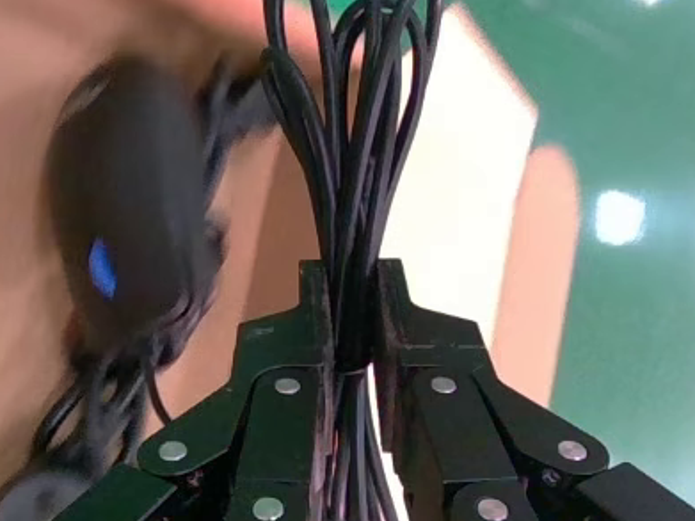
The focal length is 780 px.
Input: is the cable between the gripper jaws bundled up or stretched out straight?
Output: bundled up
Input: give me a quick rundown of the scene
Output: A black gripper is pinching a bunch of black cables in the middle of the view. A blurry dark rounded object with a blue spot and more cables are on the left, over a tan surface. A shiny green surface with bright reflections is on the right.
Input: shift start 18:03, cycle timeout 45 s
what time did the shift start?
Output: The shift started at 18:03.
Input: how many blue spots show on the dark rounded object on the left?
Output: one
Input: Does the spot at [461, 223] appear closer to the camera than the spot at [130, 194] in this picture?
Output: no
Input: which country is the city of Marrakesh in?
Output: Morocco
Input: Check whether the distance from the camera to the spot at [123, 210] is below 30 cm.
Output: yes
